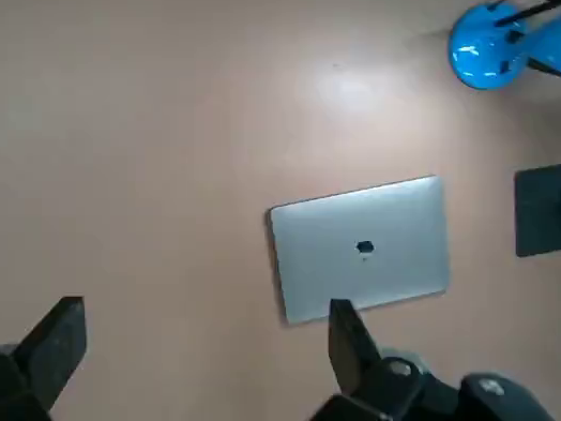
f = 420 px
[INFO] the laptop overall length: 30 centimetres
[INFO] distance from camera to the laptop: 71 centimetres
